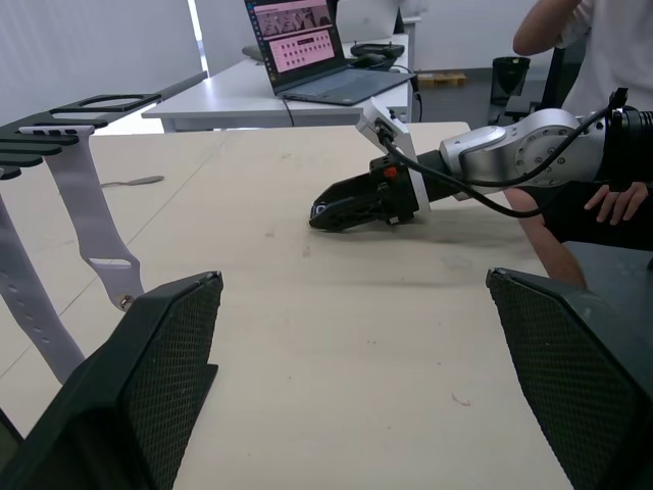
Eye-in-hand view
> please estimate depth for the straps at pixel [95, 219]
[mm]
about 173 millimeters
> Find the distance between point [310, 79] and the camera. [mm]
about 1078 millimeters
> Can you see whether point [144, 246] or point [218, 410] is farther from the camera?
point [144, 246]
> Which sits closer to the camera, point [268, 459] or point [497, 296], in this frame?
point [497, 296]
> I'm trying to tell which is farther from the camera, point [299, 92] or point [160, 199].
point [299, 92]
